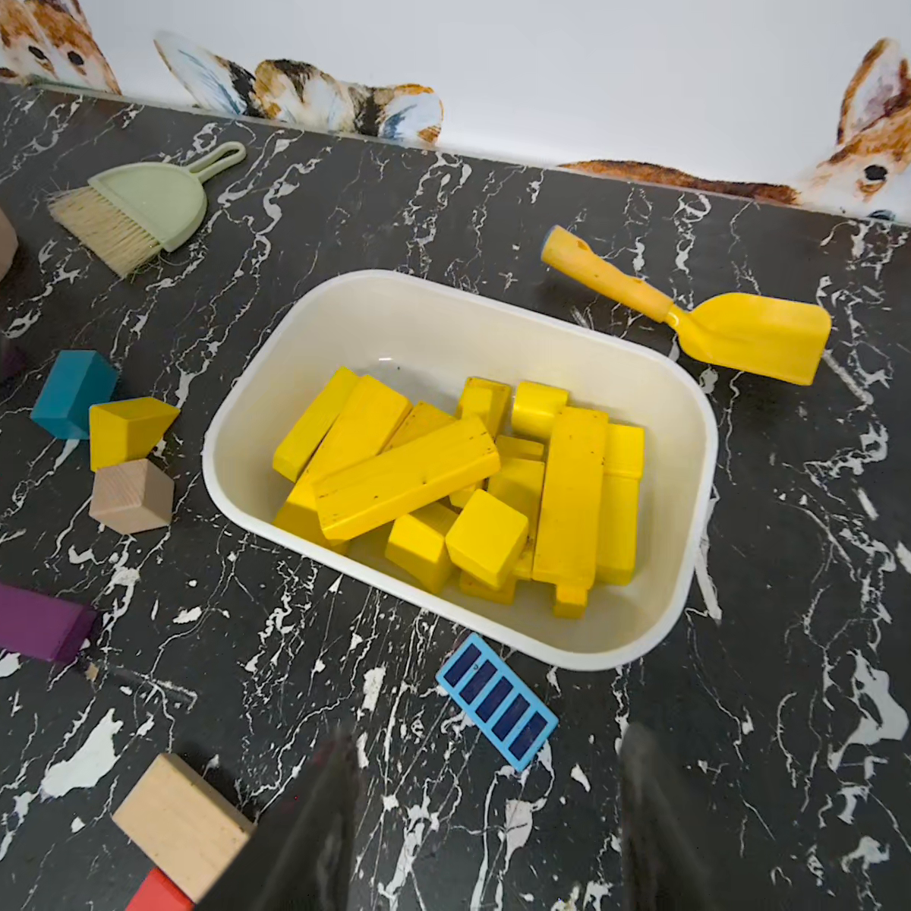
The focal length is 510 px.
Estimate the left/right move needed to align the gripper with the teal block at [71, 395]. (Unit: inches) left by 11 in
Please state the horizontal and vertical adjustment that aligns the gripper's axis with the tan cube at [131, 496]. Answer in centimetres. left by 20 cm, down by 6 cm
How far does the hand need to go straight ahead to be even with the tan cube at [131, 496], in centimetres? approximately 18 cm
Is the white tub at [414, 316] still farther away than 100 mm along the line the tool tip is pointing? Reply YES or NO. YES
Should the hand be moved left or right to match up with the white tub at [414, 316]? left
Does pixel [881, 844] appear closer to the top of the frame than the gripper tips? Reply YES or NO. NO
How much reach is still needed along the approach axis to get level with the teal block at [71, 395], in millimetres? approximately 242 mm
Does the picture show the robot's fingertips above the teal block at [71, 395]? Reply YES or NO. NO
